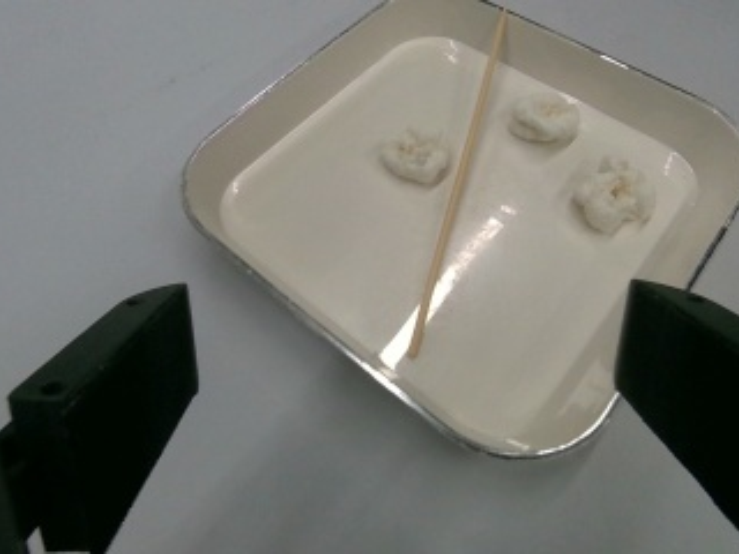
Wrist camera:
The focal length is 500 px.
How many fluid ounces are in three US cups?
There are 24 US fluid ounces in three US cups.
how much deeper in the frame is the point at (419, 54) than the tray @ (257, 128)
about 3.3 centimetres
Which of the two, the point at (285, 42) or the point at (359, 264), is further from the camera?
the point at (285, 42)
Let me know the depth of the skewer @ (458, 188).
about 18.1 centimetres
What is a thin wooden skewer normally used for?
Holding pieces of food together
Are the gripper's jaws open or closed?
Open
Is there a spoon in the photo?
No, there isn't.
